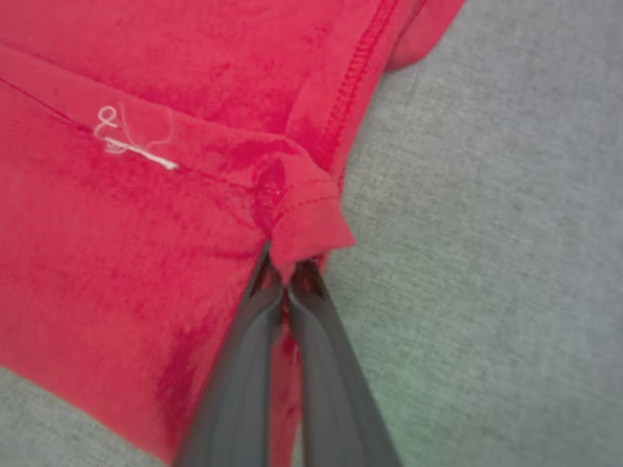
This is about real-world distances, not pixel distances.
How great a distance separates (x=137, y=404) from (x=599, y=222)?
163mm

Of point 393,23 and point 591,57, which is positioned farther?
point 591,57

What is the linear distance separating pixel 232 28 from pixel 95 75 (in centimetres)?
5.1

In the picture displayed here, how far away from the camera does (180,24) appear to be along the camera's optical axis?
0.11 metres

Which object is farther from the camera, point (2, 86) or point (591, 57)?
point (591, 57)

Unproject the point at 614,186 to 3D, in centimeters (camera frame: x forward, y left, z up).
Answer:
(11.8, -10.6, 1.7)

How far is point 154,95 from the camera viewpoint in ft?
0.34

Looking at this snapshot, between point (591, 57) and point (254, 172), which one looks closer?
point (254, 172)

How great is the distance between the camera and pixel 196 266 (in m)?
0.10

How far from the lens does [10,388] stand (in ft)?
0.31

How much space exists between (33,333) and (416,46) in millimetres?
161

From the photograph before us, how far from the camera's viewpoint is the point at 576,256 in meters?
0.11

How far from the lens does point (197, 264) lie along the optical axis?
98 mm

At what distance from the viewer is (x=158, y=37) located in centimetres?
10.7

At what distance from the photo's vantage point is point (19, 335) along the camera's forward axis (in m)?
0.09

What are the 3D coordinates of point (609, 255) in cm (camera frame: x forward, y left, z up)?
(11.4, -10.0, -0.7)

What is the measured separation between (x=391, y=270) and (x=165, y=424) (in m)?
0.08

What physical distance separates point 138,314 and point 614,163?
0.17m

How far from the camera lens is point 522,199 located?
113mm

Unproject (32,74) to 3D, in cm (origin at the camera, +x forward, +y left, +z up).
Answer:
(9.9, 9.8, 5.6)

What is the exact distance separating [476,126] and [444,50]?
0.03m
